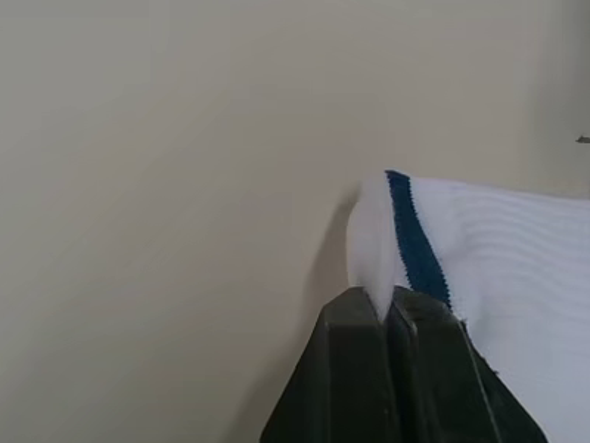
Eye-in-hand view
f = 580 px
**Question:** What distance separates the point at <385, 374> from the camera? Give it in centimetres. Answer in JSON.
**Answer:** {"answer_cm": 6.7}

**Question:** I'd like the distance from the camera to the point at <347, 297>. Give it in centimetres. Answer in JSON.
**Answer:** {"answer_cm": 8.5}

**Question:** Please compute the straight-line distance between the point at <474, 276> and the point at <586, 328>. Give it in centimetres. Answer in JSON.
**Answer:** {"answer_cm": 2.5}

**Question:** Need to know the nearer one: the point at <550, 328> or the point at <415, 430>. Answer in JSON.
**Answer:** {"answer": "point at <415, 430>"}

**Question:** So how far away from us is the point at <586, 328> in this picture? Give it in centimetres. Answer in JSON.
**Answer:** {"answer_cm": 10.9}

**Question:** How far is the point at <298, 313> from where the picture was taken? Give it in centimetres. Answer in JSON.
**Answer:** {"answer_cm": 11.5}

